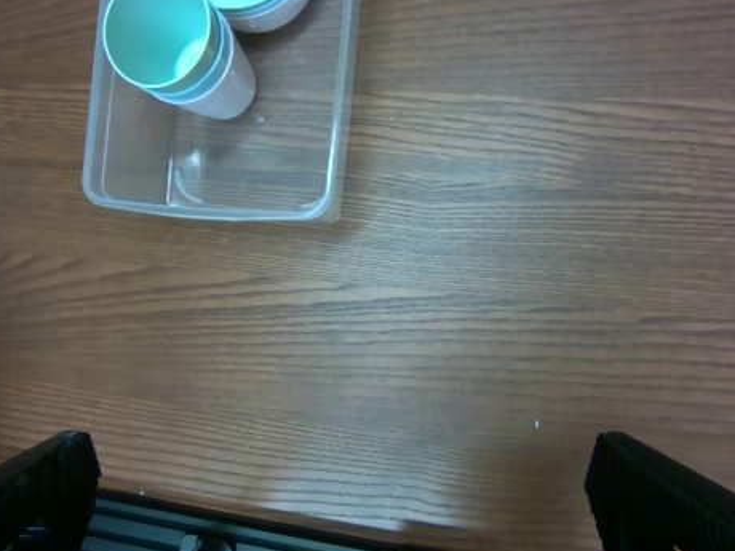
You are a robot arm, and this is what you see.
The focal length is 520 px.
- From the spot at <416, 264>, how far is the spot at <246, 176>?
Options: 16.5cm | 9.3cm
- 16.5cm
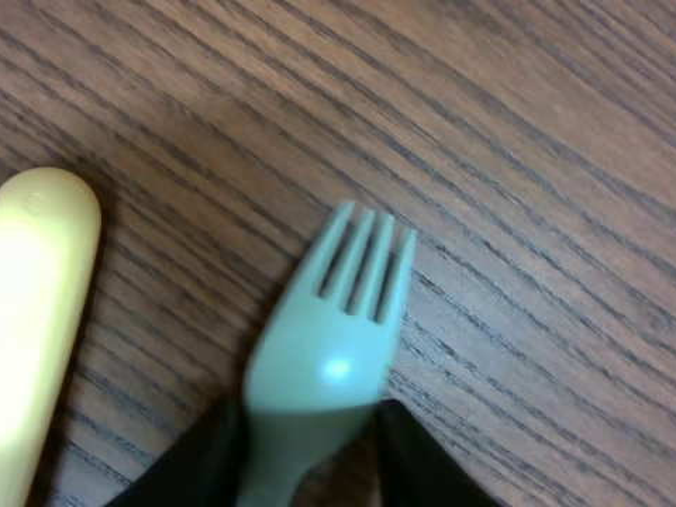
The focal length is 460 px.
- From the spot at <535, 452>, how far is the spot at <583, 209>?
Options: 5.8cm | 12.4cm
- 5.8cm
